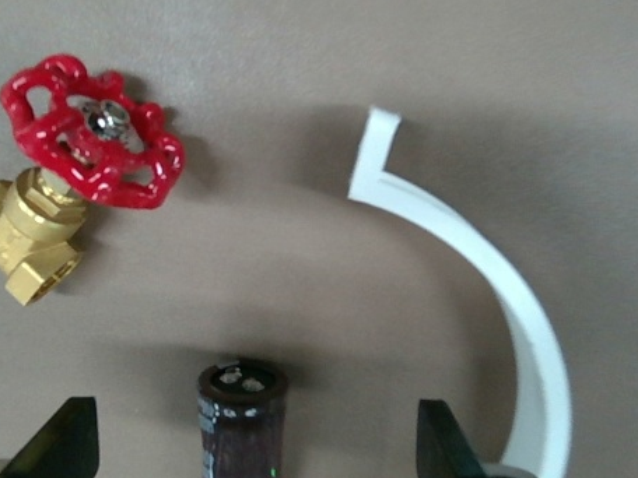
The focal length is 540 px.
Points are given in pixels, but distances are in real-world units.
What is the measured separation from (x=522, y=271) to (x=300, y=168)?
0.08m

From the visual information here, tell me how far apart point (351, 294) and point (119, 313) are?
0.267 feet

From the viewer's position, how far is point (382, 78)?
0.551ft

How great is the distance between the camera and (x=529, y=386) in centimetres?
17.5

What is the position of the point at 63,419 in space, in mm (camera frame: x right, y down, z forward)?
(-63, 45, 132)

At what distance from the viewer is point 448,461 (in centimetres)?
12.1

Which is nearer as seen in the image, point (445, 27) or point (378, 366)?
point (445, 27)

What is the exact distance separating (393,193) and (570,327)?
0.08 m

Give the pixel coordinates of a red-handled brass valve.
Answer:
[70, 183]

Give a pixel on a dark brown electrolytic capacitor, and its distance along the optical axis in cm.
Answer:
[242, 456], 17.1 cm

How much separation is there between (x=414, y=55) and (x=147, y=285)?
0.12 meters

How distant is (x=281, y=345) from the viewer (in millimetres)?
189

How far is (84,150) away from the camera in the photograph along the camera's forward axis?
13.0cm

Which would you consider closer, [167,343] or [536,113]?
[536,113]

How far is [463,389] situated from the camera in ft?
0.62

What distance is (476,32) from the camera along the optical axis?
165 mm

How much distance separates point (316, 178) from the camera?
17.5 centimetres

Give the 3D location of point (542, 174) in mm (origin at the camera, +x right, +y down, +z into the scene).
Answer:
(70, -21, 173)

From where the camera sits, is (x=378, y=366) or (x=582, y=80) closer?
(x=582, y=80)
